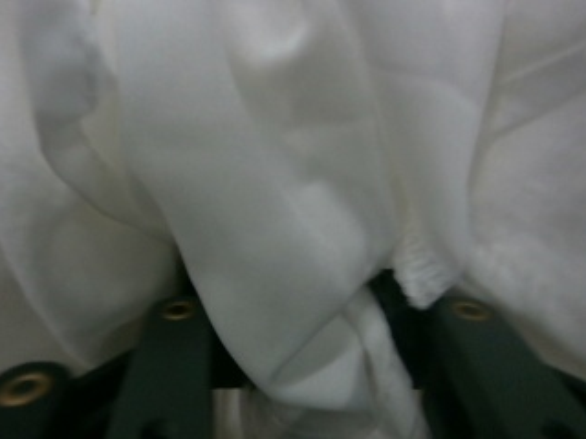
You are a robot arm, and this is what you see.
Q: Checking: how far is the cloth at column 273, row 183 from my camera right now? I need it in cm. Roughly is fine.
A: 8cm
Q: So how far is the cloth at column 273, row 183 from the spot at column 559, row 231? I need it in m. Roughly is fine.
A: 0.07m
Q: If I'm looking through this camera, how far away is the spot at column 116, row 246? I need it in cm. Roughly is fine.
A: 8cm
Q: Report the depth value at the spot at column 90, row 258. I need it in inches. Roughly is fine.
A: 3in
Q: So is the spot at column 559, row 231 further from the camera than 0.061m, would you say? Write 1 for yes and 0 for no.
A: 1
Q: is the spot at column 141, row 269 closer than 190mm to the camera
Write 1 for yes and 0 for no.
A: 1
